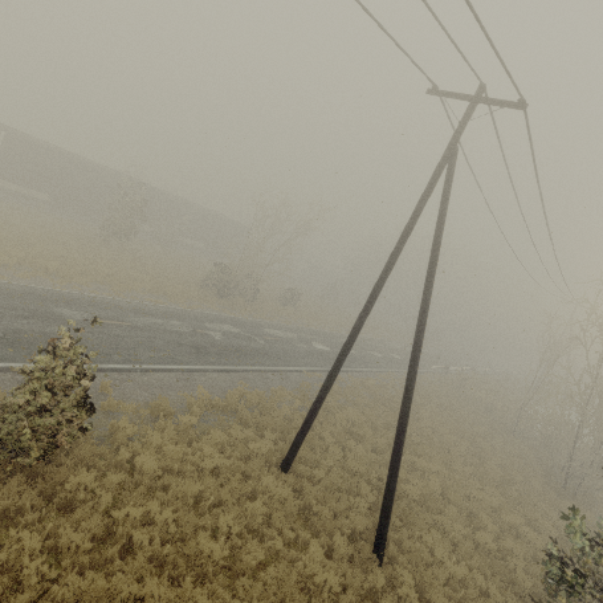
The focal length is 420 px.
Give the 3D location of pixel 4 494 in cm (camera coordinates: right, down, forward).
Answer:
(-537, 351, 833)

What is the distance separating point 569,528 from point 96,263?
27703mm

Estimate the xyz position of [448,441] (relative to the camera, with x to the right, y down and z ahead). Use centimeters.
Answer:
(738, 697, 2099)

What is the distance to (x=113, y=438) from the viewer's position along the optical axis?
1129cm

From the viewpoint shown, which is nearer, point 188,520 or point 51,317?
point 188,520

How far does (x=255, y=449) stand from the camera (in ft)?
43.0

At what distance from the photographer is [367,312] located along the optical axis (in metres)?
11.9

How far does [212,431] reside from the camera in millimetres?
13080

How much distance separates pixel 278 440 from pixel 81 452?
632cm

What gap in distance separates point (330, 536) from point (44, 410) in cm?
729

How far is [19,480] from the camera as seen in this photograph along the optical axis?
351 inches

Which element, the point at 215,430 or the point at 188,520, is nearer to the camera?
the point at 188,520

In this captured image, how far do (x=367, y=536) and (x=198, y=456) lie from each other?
495 centimetres

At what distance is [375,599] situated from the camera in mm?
9798

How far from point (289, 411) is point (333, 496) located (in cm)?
485

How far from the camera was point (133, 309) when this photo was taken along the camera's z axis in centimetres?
2124

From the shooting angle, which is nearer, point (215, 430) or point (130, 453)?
point (130, 453)

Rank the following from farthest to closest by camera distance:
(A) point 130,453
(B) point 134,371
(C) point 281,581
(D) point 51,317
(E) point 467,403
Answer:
(E) point 467,403
(D) point 51,317
(B) point 134,371
(A) point 130,453
(C) point 281,581

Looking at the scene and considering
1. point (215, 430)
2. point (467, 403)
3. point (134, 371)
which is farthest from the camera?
point (467, 403)

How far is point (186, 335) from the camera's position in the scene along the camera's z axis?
67.3ft

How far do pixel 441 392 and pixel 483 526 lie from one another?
19.4 meters
